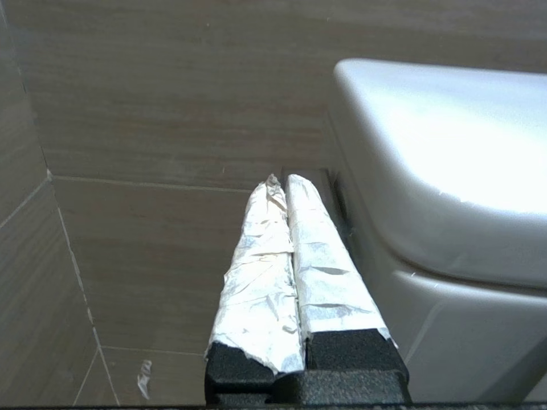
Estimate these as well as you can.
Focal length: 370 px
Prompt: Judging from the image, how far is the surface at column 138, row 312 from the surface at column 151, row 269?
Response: Estimated: 89 millimetres.

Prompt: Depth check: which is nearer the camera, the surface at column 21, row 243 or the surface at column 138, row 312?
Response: The surface at column 21, row 243 is closer.

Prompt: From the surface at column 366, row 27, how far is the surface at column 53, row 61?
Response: Roughly 283 millimetres in a straight line.

